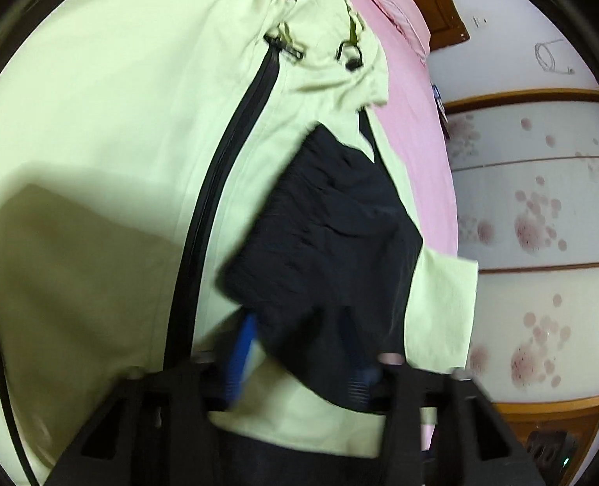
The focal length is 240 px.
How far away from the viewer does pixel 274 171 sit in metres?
0.109

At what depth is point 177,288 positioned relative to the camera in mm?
78

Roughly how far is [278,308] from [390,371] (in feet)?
0.193

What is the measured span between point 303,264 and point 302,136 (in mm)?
68

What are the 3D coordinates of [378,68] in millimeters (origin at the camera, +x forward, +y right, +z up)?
(170, 75, 164)

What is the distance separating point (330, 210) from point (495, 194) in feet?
4.830

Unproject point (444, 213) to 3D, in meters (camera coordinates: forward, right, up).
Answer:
(0.402, 0.284, 0.060)

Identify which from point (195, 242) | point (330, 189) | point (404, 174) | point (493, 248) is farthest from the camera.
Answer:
point (493, 248)

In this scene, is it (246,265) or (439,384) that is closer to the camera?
(439,384)

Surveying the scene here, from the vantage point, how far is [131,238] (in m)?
0.064

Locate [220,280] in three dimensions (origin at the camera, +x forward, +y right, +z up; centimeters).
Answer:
(9.3, -3.2, -1.5)

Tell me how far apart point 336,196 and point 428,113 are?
522 millimetres

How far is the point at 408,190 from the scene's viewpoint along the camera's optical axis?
8.73 inches

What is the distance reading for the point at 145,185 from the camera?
6.6cm

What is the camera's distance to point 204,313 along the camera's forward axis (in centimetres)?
8.7

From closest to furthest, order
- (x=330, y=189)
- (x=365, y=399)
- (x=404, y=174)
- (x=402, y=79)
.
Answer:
(x=365, y=399), (x=330, y=189), (x=404, y=174), (x=402, y=79)

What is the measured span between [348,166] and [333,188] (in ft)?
0.070

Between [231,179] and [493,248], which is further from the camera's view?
[493,248]

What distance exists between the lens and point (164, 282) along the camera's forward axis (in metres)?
0.075

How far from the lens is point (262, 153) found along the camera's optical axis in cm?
10.3

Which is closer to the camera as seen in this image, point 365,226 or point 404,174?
point 365,226

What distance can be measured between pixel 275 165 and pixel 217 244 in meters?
0.046

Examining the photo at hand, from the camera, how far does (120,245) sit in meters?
0.061
